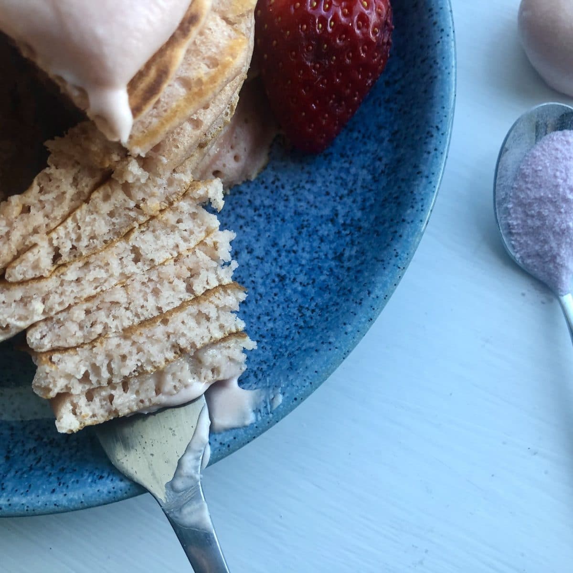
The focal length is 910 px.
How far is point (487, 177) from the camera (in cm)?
24.1
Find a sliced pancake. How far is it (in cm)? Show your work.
Pixel: (140, 344)
Endpoints: (32, 386), (245, 295)
Size in the image = √((245 − 32)² + (386 − 295)²) = 232 px
Physical size ≈ 5.0 cm
Distance from the camera = focal length × physical size ÷ size in the image = 910 × 5.0 ÷ 232 = 19.6 cm
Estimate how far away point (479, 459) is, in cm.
22.5
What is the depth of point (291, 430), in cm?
22.3
